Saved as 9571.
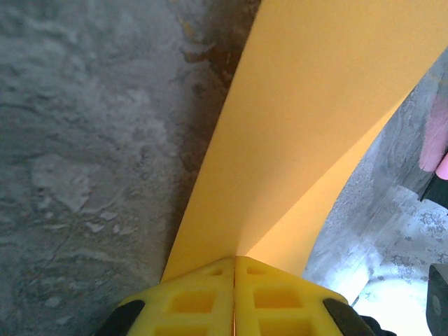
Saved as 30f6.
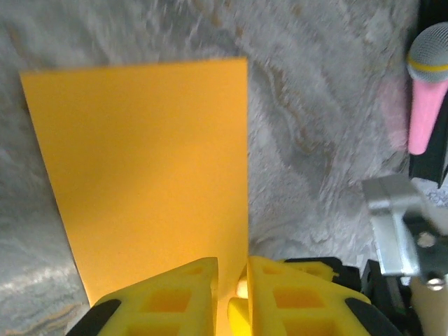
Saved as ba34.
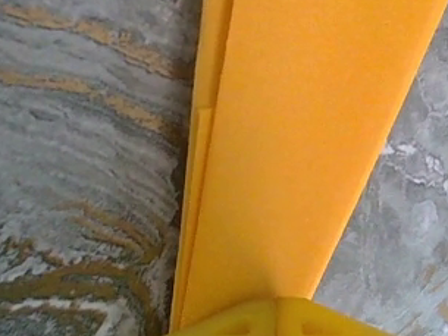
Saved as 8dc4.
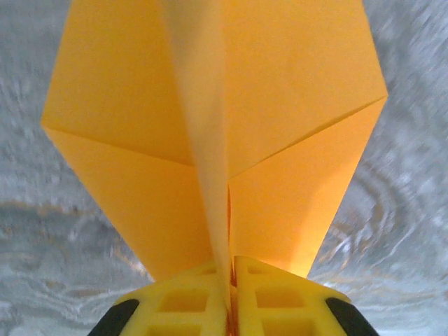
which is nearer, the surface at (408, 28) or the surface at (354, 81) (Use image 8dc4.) The surface at (354, 81).
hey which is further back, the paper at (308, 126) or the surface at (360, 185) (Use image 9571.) The surface at (360, 185).
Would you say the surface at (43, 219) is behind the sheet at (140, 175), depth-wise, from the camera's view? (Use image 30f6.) No.
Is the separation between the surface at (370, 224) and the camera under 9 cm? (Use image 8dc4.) No.
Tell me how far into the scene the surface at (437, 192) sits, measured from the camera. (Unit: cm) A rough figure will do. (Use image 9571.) Approx. 41 cm.
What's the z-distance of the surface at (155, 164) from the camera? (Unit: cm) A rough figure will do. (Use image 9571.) Approx. 5 cm.
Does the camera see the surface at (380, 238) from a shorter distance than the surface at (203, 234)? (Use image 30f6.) Yes.
